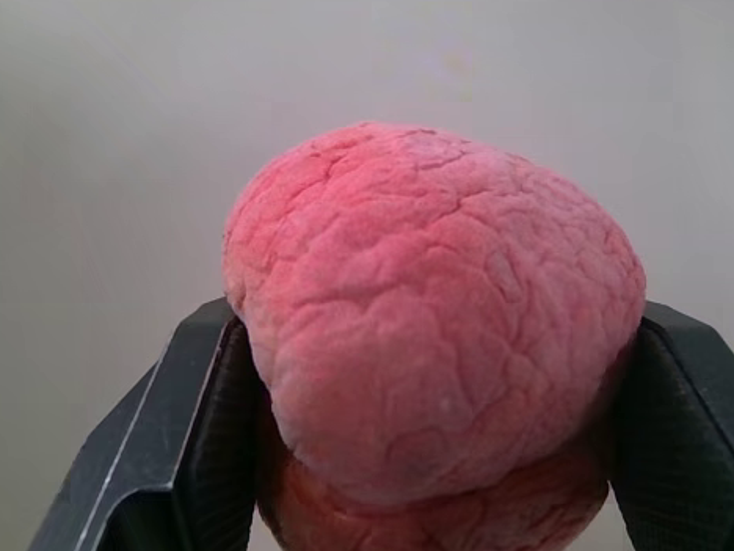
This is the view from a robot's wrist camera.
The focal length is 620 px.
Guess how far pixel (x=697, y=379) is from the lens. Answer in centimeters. 6.7 centimeters
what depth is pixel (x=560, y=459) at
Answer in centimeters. 7.5 centimeters
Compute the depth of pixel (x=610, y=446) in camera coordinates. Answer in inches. 3.2 inches
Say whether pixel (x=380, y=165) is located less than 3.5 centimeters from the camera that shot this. no
